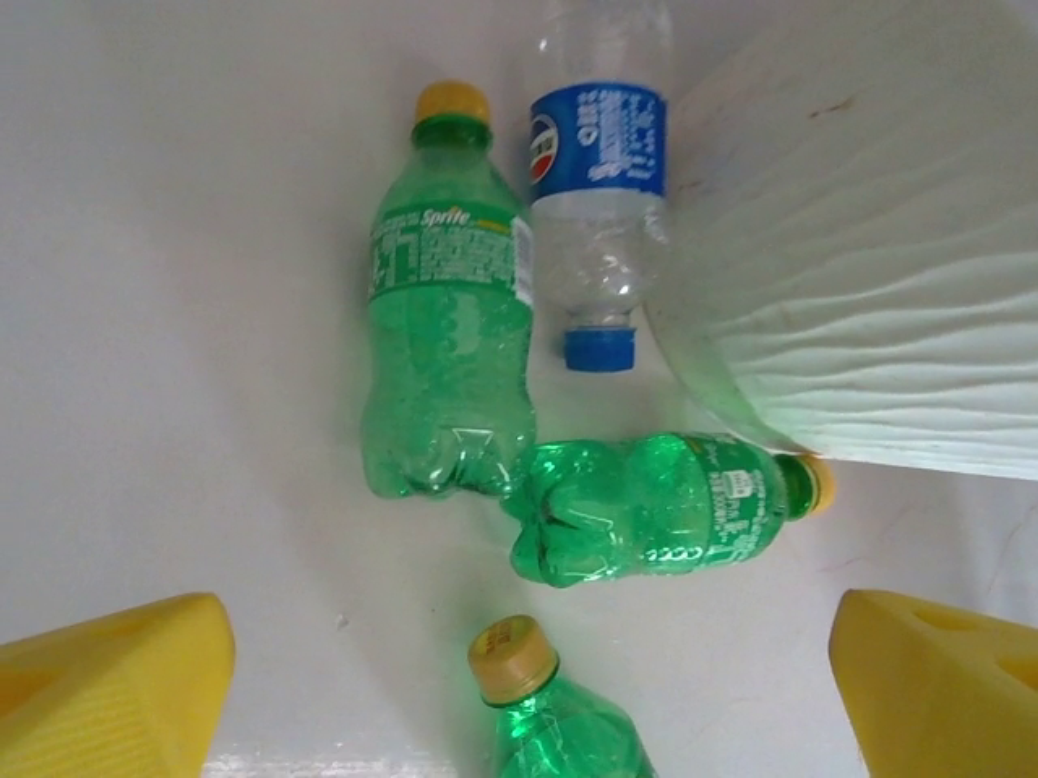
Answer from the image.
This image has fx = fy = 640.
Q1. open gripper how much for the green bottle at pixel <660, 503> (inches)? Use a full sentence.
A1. The width of the green bottle at pixel <660, 503> is 2 inches.

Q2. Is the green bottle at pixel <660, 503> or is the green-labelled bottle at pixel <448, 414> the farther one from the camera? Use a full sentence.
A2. Of the two, the green bottle at pixel <660, 503> and the green-labelled bottle at pixel <448, 414>, the farther is the green bottle.

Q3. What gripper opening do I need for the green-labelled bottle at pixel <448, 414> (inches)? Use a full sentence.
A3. The green-labelled bottle at pixel <448, 414> is approximately 2 inches in width.

